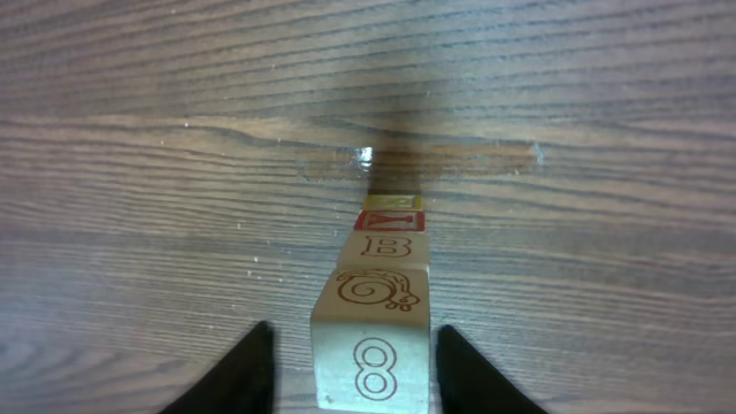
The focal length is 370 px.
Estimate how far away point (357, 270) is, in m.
0.114
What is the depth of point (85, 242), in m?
0.243
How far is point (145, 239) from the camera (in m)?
0.236
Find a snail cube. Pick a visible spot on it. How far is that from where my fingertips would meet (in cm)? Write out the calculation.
Where the fingertips would meet: at (363, 342), depth ≈ 9.5 cm
Snail cube: at (372, 308), depth ≈ 9.4 cm
Forward = object depth − fingertip depth = 9.4 − 9.5 = -0.1 cm
Right of the fingertips ≈ 0.2 cm
Down from the fingertips ≈ -0.9 cm
Distance = √(forward² + right² + down²) = √((-0.1)² + 0.2² + (-0.9)²) = 0.9 cm
